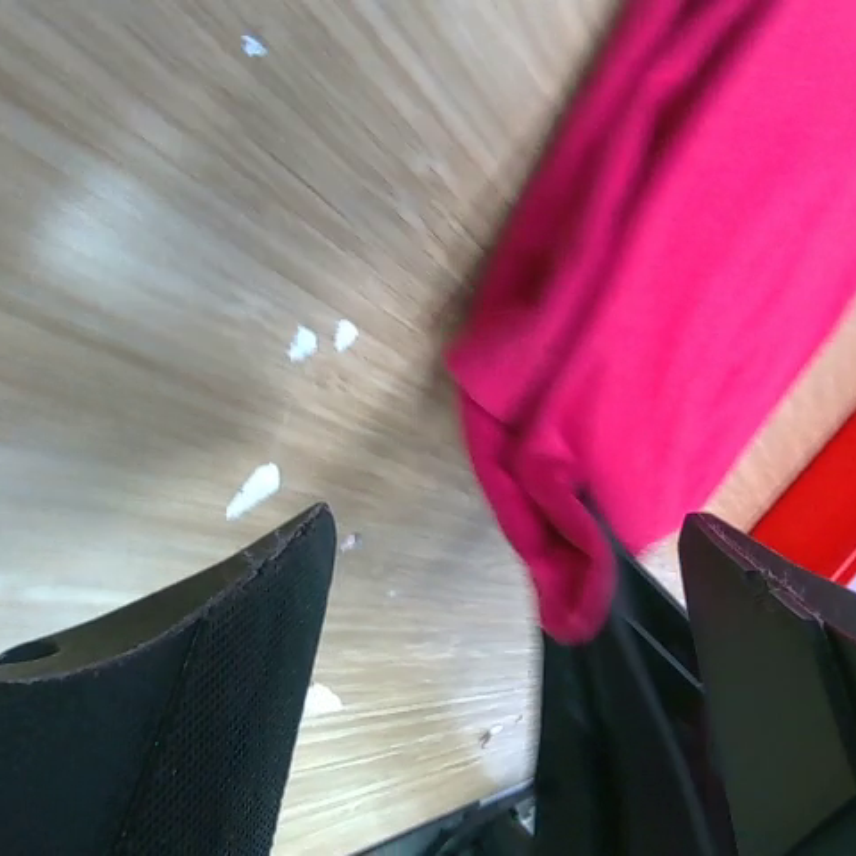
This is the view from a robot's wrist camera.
Input: The cloth at (749,150), left of the hand or right of it?
Output: Right.
Input: Is the cloth at (749,150) beyond where the jaws end up after a 70 millimetres advance along their pointing direction?
Output: Yep.
